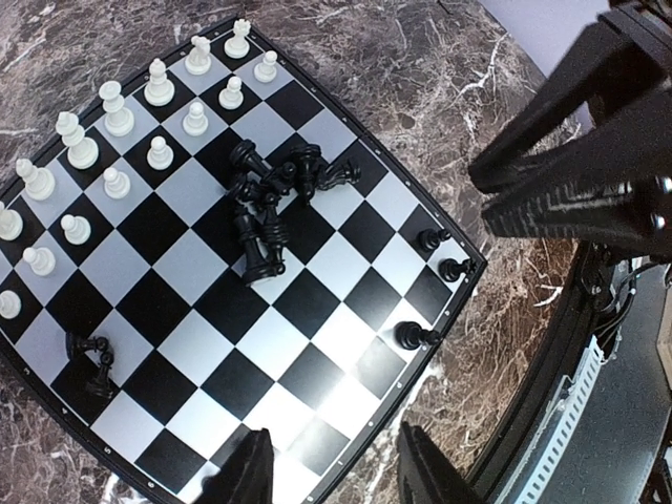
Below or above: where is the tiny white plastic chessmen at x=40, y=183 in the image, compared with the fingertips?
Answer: above
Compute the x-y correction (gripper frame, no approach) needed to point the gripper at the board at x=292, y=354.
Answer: 0.023 m to the left and 0.050 m down
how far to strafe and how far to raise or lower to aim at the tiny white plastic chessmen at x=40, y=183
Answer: 0.165 m to the left and 0.059 m up
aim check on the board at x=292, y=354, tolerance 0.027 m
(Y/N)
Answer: N
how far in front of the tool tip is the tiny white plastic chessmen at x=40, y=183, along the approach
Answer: 0.096 m
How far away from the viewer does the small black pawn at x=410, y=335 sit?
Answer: 0.223 m
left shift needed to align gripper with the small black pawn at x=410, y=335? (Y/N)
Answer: N
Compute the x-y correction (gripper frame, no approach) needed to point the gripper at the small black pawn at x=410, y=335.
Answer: 0.050 m to the right and 0.051 m down
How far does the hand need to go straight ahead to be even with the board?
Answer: 0.100 m
